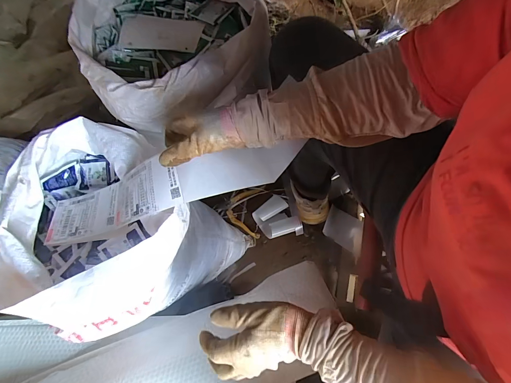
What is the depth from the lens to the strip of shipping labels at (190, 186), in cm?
39.5
